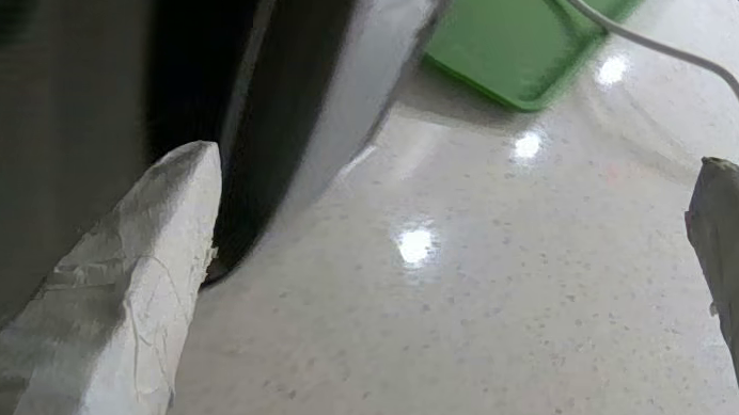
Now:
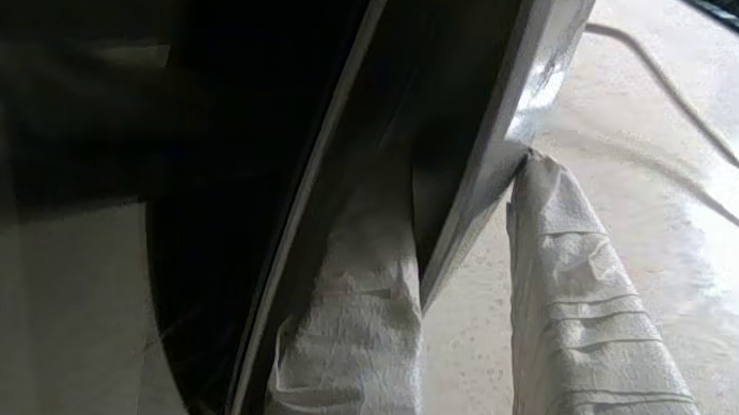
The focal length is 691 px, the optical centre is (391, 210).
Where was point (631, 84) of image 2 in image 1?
[721, 117]
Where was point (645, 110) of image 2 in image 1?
[730, 143]
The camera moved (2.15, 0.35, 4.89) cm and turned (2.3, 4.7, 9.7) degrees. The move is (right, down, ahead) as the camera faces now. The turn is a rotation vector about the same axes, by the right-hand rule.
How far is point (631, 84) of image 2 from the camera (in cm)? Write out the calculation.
In image 1: (721, 117)
Lens distortion: small
Without the rotation = (721, 117) rotated by (-2.3, -4.7, -9.7) degrees = (635, 100)
Parallax in y = 100 - 84 = 16 px
Pixels from centre = 100 - 210 = -110 px
Depth = (focal length * move down - pixels from centre * move ahead) / parallax = (691 * 0.35 - (-110) * 4.89) / 16 = (241.85 - (-537.9)) / 16 = 779.75 / 16 = 48.7 cm
